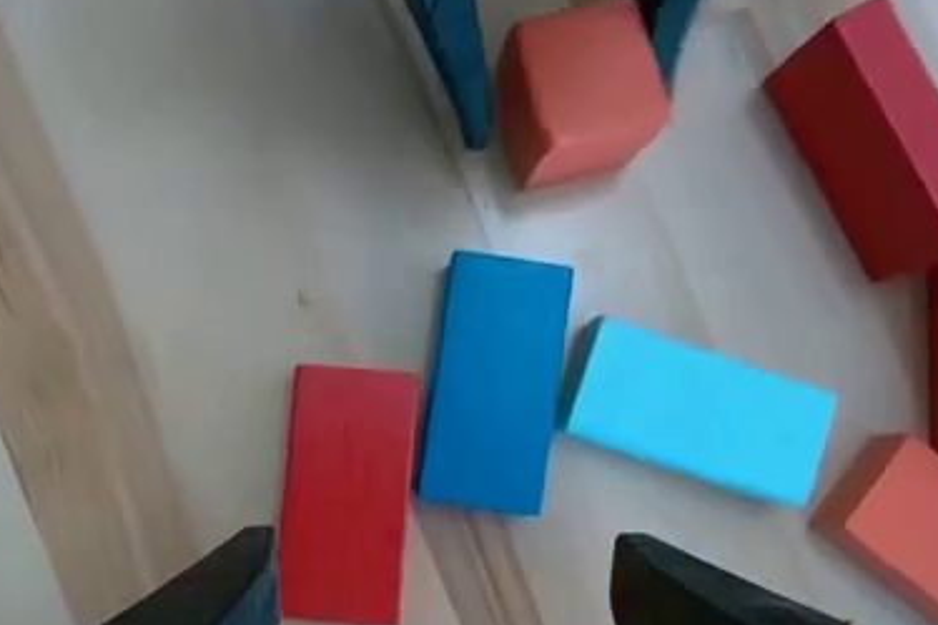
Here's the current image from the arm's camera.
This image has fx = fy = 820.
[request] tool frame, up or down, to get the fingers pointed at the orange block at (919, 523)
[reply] down
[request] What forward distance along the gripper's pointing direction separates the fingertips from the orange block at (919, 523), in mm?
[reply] 76 millimetres
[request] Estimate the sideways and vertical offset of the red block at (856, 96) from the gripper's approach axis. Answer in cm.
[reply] right by 9.9 centimetres; up by 6.1 centimetres
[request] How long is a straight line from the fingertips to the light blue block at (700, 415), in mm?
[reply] 107 millimetres
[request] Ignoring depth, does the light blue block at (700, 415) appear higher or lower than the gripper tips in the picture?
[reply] higher
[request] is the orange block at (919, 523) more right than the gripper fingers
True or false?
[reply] true
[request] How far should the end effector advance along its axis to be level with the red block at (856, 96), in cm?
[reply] 10.4 centimetres
